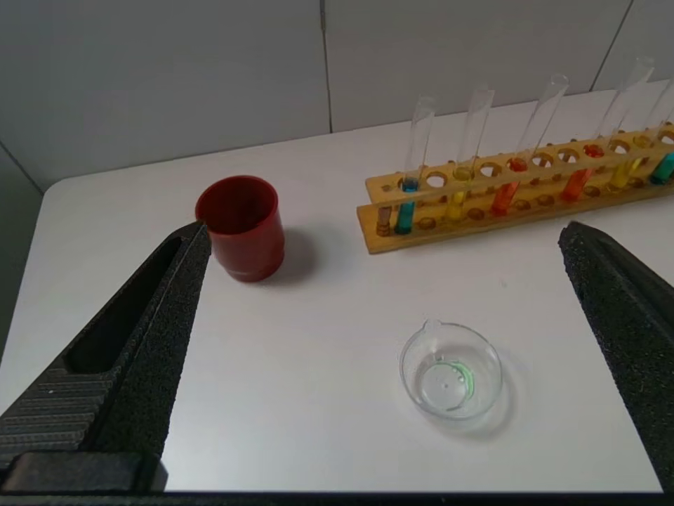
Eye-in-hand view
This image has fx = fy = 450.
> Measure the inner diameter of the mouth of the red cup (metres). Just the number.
0.07
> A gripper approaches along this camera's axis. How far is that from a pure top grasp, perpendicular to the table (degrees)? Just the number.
35
